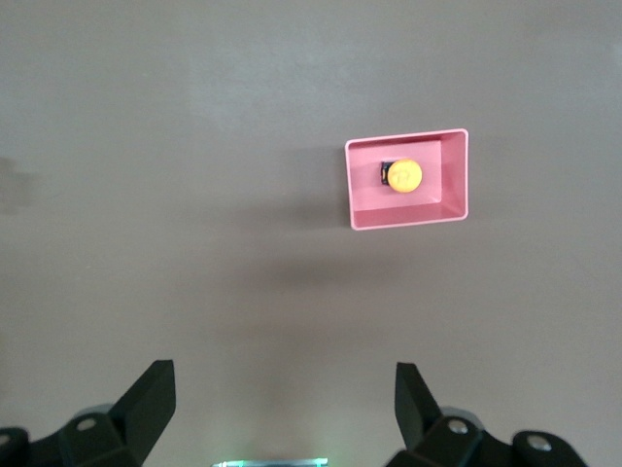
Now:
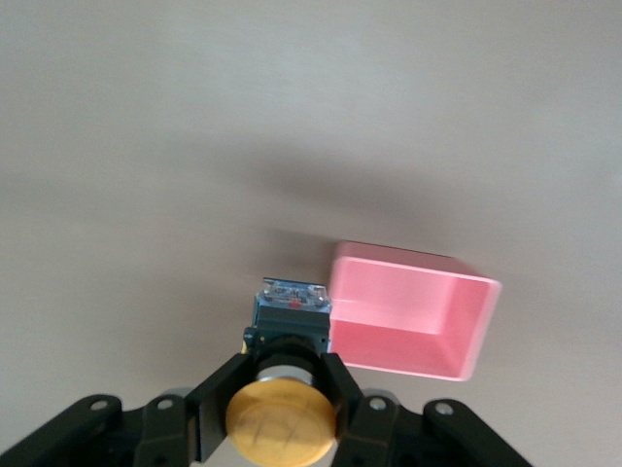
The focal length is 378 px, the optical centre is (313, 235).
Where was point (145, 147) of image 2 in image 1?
[184, 111]
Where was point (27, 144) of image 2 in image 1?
[100, 132]
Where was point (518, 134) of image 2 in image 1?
[456, 24]
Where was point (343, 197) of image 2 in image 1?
[338, 109]
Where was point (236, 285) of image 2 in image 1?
[275, 202]
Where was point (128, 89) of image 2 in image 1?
[163, 71]
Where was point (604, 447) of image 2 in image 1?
[607, 267]
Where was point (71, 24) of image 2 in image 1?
[115, 35]
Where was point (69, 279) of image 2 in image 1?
[149, 231]
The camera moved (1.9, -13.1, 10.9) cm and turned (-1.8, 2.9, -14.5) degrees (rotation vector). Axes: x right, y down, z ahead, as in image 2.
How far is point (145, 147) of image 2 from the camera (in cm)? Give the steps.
Match in image 1: (184, 111)
Lens distortion: small
Corrected for the turn = (184, 111) rotated by (1.8, -2.9, 14.5) degrees = (199, 64)
Shift in y = 64 − 147 = -83 px
Pixels from centre = 64 − 235 = -171 px
Depth = (focal length × move down − pixels from centre × move ahead) ÷ shift = (378 × (-13.1) − (-171) × 10.9) ÷ (-83) = (-4951.8 − (-1863.9)) ÷ (-83) = -3087.9 ÷ (-83) = 37.2 cm
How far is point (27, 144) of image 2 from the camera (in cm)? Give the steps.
Match in image 1: (100, 132)
Lens distortion: small
Corrected for the turn = (100, 132) rotated by (1.8, -2.9, 14.5) degrees = (107, 61)
Shift in y = 61 − 144 = -83 px
Pixels from centre = 61 − 235 = -174 px
Depth = (focal length × move down − pixels from centre × move ahead) ÷ shift = (378 × (-13.1) − (-174) × 10.9) ÷ (-83) = (-4951.8 − (-1896.6)) ÷ (-83) = -3055.2 ÷ (-83) = 36.8 cm
